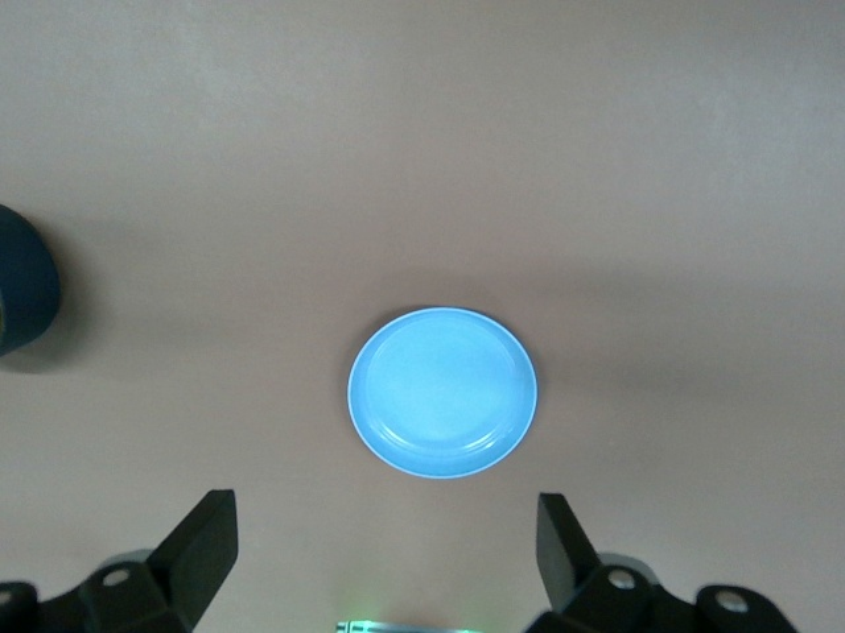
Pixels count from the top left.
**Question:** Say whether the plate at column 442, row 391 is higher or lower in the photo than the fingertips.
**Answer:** higher

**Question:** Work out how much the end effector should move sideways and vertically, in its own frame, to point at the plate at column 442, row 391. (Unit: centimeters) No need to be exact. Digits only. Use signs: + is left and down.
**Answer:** (-3, 6)

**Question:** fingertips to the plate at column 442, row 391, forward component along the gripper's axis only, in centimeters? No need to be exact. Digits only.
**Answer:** 38

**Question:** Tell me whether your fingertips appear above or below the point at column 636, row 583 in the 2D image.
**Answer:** above

